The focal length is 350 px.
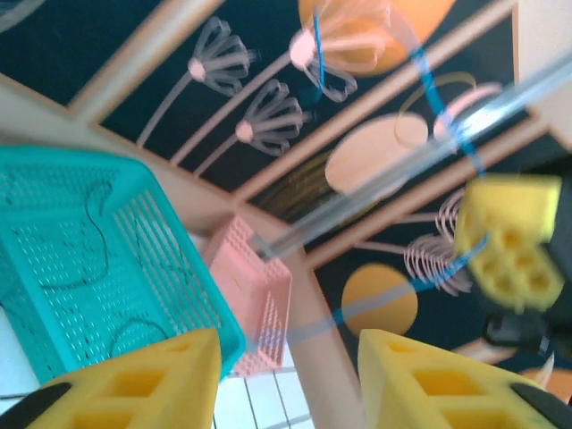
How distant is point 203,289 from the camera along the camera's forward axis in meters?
0.552

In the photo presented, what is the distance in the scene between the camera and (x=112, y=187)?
0.558 m

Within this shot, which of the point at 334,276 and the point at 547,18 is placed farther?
the point at 334,276

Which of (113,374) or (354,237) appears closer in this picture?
(113,374)

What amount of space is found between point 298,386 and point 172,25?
2.389ft

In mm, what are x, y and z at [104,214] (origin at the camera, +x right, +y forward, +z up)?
(-297, 580, 4)

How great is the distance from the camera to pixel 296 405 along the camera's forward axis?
2.423ft

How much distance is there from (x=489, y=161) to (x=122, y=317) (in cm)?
78.5

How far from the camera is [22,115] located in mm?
474

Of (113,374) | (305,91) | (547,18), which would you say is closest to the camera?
(113,374)

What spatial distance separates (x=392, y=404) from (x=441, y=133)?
33.88 inches

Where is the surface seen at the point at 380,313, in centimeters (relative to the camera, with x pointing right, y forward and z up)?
(22.1, 81.3, -22.3)

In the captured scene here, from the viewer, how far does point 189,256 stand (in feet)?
1.827

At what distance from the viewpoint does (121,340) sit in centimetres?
48.9

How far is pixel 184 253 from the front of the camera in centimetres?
55.9

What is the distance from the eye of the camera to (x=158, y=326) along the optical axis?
1.806ft

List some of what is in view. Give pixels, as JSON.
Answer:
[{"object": "thin black cable", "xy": [101, 236]}]

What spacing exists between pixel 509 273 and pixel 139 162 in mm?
535
